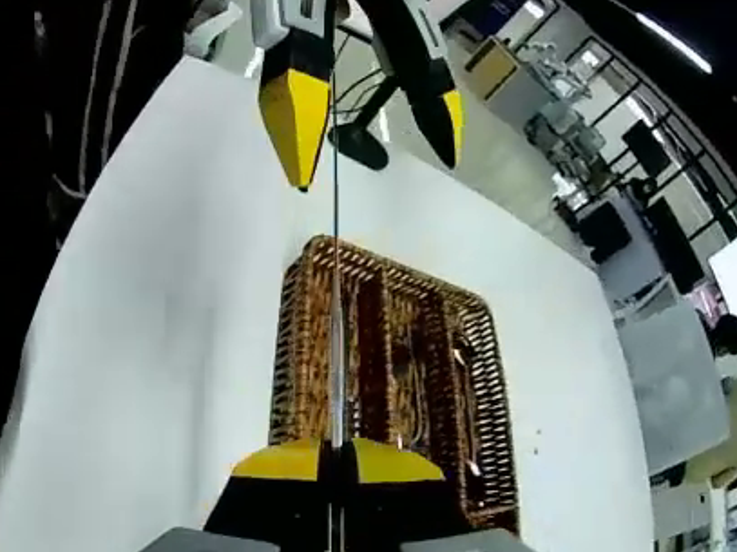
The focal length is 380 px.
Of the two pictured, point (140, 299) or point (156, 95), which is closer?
point (140, 299)

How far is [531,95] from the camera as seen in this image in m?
4.199

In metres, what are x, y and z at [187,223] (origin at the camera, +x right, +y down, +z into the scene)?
(-0.164, -0.049, 0.319)

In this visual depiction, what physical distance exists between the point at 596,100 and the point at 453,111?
6.049 m

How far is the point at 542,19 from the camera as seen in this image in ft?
14.824

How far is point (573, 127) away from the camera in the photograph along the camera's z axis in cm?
436.3

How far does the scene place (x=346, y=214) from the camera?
17.36 inches

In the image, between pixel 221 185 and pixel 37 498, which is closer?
pixel 37 498

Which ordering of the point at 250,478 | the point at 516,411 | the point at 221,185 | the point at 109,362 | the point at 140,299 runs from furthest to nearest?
the point at 516,411 > the point at 221,185 > the point at 140,299 > the point at 109,362 > the point at 250,478

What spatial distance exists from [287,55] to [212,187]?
0.258m

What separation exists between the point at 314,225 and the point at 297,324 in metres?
0.141

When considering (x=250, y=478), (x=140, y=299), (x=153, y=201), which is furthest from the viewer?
(x=153, y=201)

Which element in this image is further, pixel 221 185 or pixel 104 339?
pixel 221 185

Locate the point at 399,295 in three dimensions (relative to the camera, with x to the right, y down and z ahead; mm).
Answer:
(33, 21, 406)

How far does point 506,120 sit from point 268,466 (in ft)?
16.153

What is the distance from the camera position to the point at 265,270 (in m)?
0.341

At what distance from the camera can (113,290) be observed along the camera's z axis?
250mm

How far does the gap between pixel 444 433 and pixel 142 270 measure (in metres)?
0.310

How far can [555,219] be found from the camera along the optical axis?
10.724 ft

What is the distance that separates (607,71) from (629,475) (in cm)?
608.6

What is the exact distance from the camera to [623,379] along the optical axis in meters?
0.677

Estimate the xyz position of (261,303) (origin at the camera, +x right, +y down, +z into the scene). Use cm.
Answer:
(-9.2, 2.3, 32.1)

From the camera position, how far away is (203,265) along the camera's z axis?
1.011 feet
